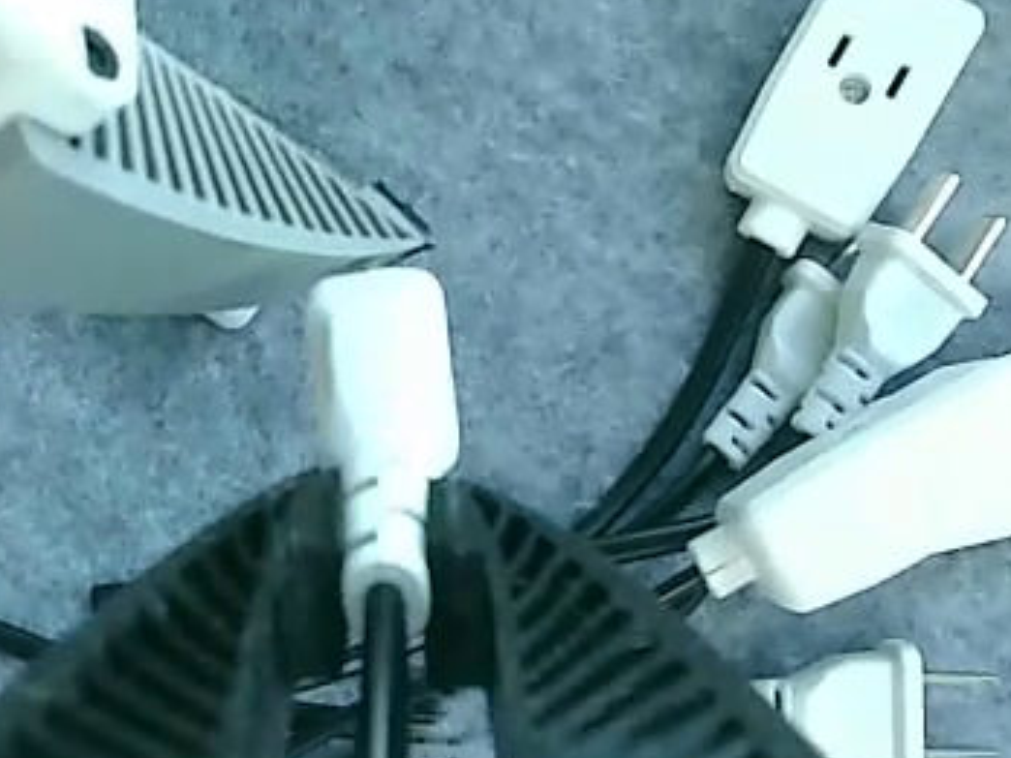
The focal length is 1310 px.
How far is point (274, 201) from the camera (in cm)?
14.9
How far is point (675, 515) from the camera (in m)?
0.231
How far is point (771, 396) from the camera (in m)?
0.235
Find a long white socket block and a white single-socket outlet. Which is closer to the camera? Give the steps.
Long white socket block: at (942, 471), depth ≈ 19.5 cm
White single-socket outlet: at (855, 82), depth ≈ 23.7 cm
Depths: 19.5 < 23.7
Closer to the camera: long white socket block
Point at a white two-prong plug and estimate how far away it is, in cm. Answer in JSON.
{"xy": [379, 387], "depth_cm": 13.4}
